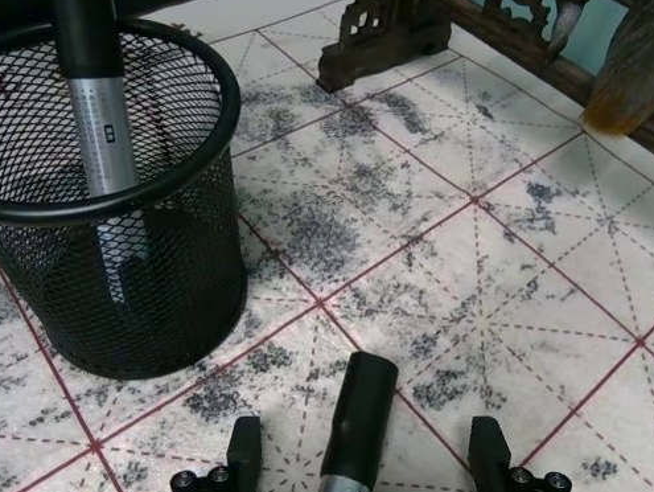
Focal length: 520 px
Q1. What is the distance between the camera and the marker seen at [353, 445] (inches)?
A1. 7

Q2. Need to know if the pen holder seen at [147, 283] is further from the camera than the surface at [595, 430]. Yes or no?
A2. no

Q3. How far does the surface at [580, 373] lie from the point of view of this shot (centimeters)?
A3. 21

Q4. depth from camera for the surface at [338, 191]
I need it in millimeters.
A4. 263

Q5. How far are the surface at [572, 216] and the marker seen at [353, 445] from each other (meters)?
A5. 0.17

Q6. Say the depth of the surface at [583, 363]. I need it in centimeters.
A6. 21

